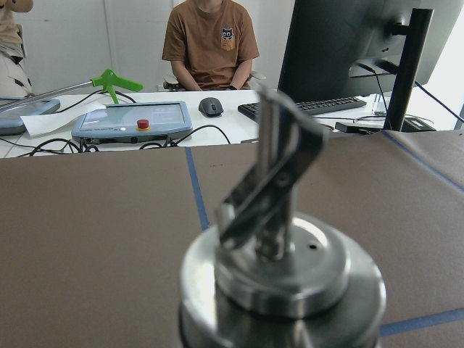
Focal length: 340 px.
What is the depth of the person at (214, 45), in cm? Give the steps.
Actual size ≈ 52.7 cm
Edges: (164, 45), (257, 45)
Size in pixels = 257 − 164 = 93 px
Distance = focal length × actual size ÷ size in pixels = 340 × 52.7 ÷ 93 = 192.7 cm
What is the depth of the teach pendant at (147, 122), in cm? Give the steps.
Actual size ≈ 29.9 cm
Edges: (73, 126), (192, 121)
Size in pixels = √((192 − 73)² + (126 − 121)²) = 119 px
Distance = focal length × actual size ÷ size in pixels = 340 × 29.9 ÷ 119 = 85.4 cm
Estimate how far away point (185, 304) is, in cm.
16.3
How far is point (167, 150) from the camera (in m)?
0.587
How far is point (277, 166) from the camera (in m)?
0.147
